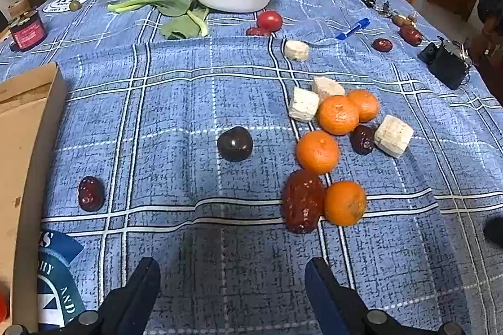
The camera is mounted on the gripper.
If you average the pixel positions of the dark round fruit located at column 235, row 141 and the orange located at column 318, row 151, is the result to the left or right of the orange located at column 318, row 151?
=> Left.
If y increases upward from the bottom of the image, is the y of the red tomato located at column 268, row 19 minus the y of the dark round fruit located at column 235, row 141 negative or positive?
=> Positive.
If a radar at the camera scanned the scene, which of the red tomato located at column 268, row 19 or the orange located at column 318, row 151 would give the shorter echo delay?
=> The orange.
From the camera's view, which way should the dark round fruit located at column 235, row 141 not be slid if it is meant to get closer to the orange located at column 318, row 151 sideways: left or right?
=> Left.
Rotating the picture 90 degrees counterclockwise, which would sit farther right, the dark round fruit located at column 235, row 141 or the red tomato located at column 268, row 19?
=> The dark round fruit.
